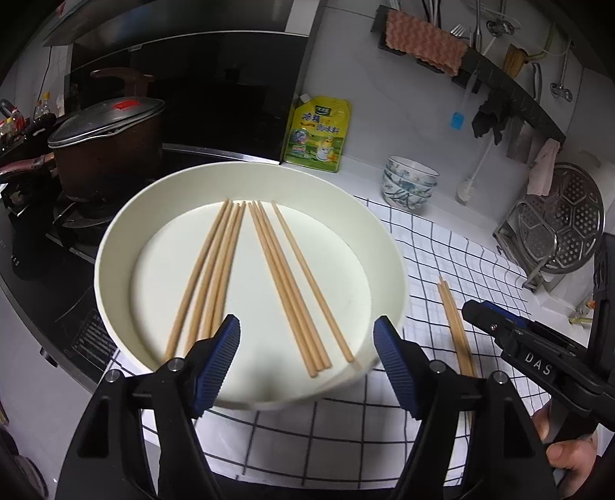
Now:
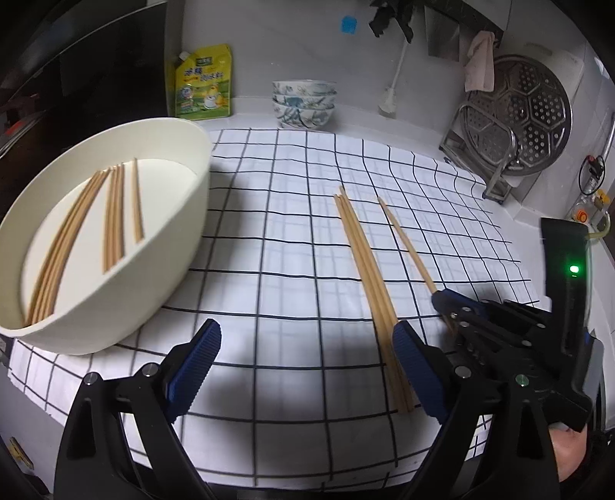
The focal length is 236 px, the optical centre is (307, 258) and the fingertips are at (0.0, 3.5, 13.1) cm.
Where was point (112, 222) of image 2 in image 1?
[280, 273]
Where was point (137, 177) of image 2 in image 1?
[287, 227]
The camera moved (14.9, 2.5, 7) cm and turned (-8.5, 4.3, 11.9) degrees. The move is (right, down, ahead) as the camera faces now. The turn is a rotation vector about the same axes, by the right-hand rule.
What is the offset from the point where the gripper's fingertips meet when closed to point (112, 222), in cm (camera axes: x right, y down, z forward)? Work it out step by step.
In image 1: (280, 273)
Lens distortion: too large to triangulate
Estimated depth: about 16.8 cm
Right of the camera: about -18.9 cm
Down from the camera: about -3.4 cm
From the fingertips = (right, down, depth) - fingertips = (-18.9, -3.4, 16.8) - (0.0, 3.5, 13.1) = (-18.9, -6.9, 3.7) cm
Between the fingers? no
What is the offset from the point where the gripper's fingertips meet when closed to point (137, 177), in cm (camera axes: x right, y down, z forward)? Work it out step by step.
In image 1: (287, 227)
Lens distortion: too large to triangulate
Estimated depth: about 21.9 cm
Right of the camera: about -20.7 cm
Down from the camera: about -9.9 cm
From the fingertips = (right, down, depth) - fingertips = (-20.7, -9.9, 21.9) - (0.0, 3.5, 13.1) = (-20.7, -13.4, 8.8) cm
Between the fingers? no
